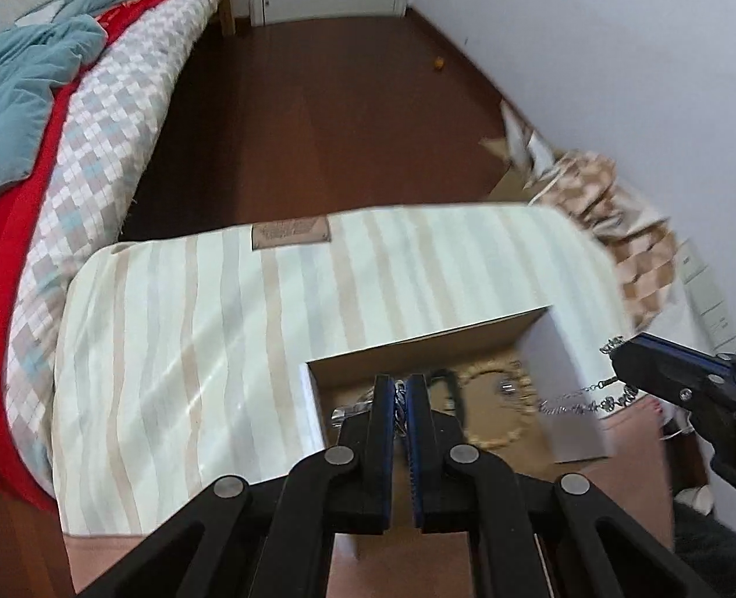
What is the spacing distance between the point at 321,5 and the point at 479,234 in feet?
6.77

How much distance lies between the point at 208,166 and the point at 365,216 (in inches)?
34.18

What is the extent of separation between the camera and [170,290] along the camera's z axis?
29.1cm

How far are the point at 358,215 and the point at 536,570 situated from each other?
327 mm

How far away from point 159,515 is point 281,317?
0.19 metres

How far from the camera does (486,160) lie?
107.2 centimetres

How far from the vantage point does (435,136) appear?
1.10 meters

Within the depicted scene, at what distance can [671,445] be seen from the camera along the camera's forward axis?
62.5 cm

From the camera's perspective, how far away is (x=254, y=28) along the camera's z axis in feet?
4.97

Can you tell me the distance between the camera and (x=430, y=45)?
1474mm

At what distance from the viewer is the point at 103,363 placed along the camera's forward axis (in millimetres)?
251

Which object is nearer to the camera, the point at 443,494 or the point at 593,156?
the point at 443,494

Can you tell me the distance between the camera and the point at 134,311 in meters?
0.28

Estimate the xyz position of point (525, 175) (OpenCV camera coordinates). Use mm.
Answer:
(366, -290, 743)

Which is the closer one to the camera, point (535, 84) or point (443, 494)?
point (443, 494)

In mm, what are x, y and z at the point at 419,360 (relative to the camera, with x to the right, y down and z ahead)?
(37, 44, 251)

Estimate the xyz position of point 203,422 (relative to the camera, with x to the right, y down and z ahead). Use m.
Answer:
(-0.126, 0.093, 0.240)

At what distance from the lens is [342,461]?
0.260ft

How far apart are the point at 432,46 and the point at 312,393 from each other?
1.88 m

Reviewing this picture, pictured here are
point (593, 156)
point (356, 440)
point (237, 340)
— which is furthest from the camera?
point (593, 156)

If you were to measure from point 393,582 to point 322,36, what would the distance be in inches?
79.22

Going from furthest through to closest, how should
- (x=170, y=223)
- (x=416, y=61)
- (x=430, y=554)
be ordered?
(x=416, y=61) > (x=170, y=223) > (x=430, y=554)

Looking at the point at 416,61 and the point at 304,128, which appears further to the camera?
the point at 416,61
